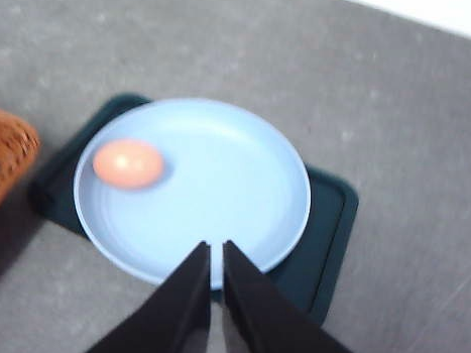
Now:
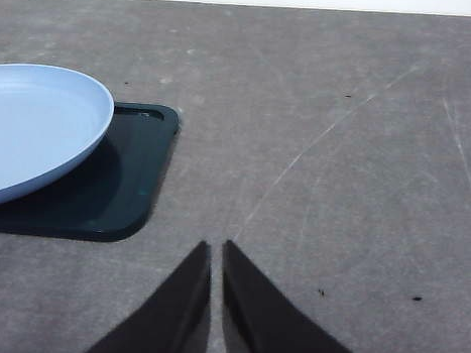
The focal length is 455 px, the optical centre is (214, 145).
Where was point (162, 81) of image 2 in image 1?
[344, 136]
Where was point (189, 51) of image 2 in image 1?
[372, 95]
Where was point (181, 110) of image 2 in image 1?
[359, 184]
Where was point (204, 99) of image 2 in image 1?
[382, 173]
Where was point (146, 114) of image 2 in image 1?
[328, 187]
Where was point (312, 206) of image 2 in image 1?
[469, 350]
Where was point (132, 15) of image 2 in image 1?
[319, 21]
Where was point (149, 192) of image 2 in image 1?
[330, 294]
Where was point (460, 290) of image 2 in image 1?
out of view
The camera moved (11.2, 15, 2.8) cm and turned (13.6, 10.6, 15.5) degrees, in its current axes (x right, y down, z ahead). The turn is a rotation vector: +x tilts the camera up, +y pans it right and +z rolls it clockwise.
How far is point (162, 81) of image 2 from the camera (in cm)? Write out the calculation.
Same point in image 1: (344, 136)
Lens distortion: small
Without the rotation = (344, 136) rotated by (-13.6, -10.6, -15.5) degrees = (266, 220)
Parallax in y = 220 - 81 = 139 px
Pixels from centre = 220 - 145 = 75 px
Depth = (focal length × move down - pixels from centre × move ahead) / parallax = (455 × 15 - 75 × 2.8) / 139 = (6825 - 210) / 139 = 6615 / 139 = 47.6 cm
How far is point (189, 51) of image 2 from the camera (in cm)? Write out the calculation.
Same point in image 1: (372, 95)
Lens distortion: small
Without the rotation = (372, 95) rotated by (-13.6, -10.6, -15.5) degrees = (279, 175)
Parallax in y = 175 - 51 = 124 px
Pixels from centre = 175 - 145 = 30 px
Depth = (focal length × move down - pixels from centre × move ahead) / parallax = (455 × 15 - 30 × 2.8) / 124 = (6825 - 84) / 124 = 6741 / 124 = 54.4 cm
